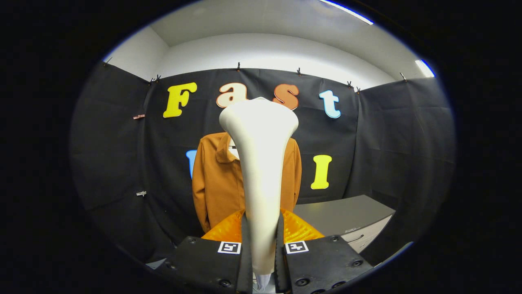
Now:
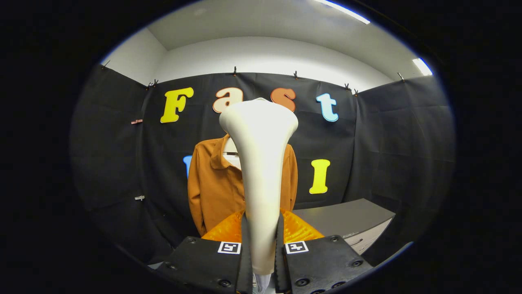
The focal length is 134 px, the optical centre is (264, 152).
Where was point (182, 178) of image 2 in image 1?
[185, 173]
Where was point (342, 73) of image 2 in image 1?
[345, 70]
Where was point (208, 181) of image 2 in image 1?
[213, 175]
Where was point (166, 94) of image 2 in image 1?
[169, 89]
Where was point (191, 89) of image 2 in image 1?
[194, 84]
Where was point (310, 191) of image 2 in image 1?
[312, 186]
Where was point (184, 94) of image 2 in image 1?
[188, 89]
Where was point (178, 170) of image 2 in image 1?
[181, 165]
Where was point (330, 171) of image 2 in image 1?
[331, 167]
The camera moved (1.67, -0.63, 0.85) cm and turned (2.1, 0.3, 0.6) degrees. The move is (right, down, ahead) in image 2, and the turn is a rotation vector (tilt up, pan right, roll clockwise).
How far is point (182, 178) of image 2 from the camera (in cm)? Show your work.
Match in image 1: (185, 173)
Lens distortion: too large to triangulate
Depth ≈ 78.4 cm
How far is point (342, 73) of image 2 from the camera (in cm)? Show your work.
Match in image 1: (345, 70)
Lens distortion: too large to triangulate
Depth ≈ 98.9 cm
